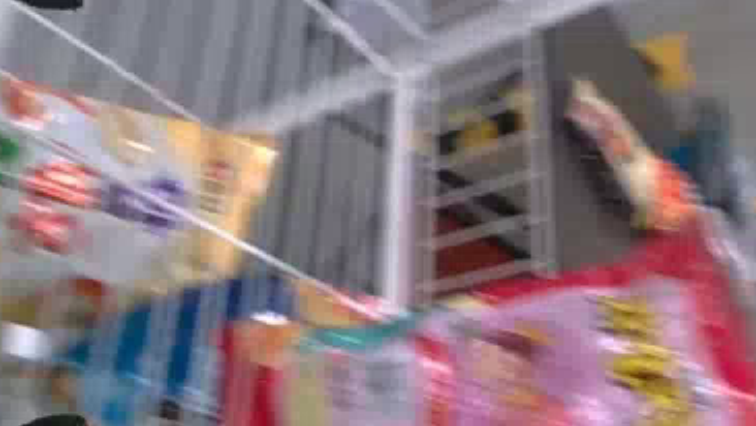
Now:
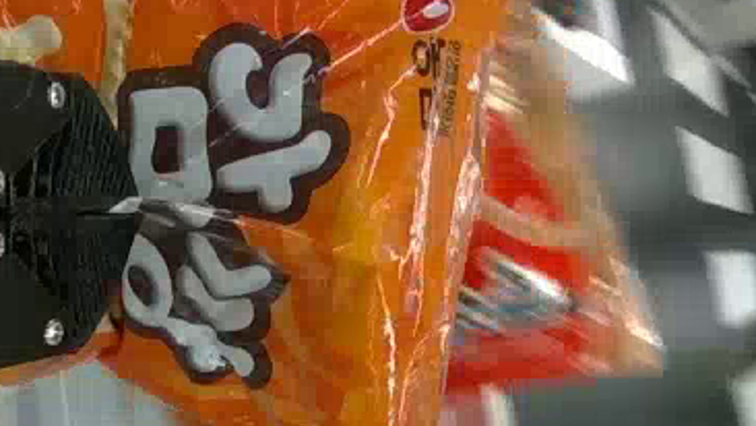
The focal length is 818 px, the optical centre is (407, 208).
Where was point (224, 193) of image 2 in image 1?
out of view
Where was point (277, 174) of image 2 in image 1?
out of view
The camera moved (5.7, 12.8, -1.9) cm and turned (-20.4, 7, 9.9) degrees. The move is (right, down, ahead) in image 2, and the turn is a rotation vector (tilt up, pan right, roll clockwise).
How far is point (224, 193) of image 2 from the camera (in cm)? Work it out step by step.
Same point in image 1: out of view, so can't triangulate
Depth ≈ 18.7 cm
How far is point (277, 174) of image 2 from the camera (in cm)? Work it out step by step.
Same point in image 1: out of view, so can't triangulate
Depth ≈ 18.4 cm
